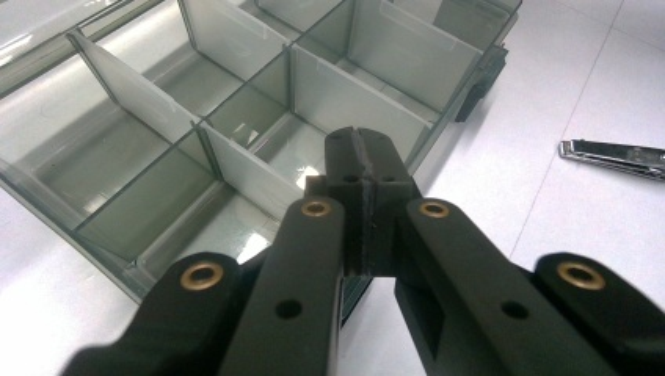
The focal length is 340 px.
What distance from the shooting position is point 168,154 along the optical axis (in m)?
0.108

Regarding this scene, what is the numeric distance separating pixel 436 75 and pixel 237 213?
0.110 meters

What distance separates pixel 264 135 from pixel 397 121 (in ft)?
0.213

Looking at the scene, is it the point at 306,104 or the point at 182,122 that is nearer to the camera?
the point at 182,122

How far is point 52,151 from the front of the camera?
147 mm

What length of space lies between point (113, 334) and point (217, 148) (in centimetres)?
7.5

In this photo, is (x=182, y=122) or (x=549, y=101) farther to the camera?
(x=549, y=101)

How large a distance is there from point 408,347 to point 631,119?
0.183 m

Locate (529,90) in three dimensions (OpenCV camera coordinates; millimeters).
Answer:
(112, -56, 193)

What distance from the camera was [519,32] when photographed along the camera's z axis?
0.216m

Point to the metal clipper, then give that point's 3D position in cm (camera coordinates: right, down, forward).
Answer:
(617, 157), at (14.0, -1.5, 16.6)

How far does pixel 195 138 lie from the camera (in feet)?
0.378

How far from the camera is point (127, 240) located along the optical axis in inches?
4.60

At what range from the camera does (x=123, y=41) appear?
17.8 centimetres

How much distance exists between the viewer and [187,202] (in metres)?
0.136

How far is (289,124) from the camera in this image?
6.48 inches

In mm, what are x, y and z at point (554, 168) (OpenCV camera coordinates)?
(111, -10, 170)

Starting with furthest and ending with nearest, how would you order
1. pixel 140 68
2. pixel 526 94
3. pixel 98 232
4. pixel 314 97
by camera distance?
1. pixel 526 94
2. pixel 140 68
3. pixel 314 97
4. pixel 98 232
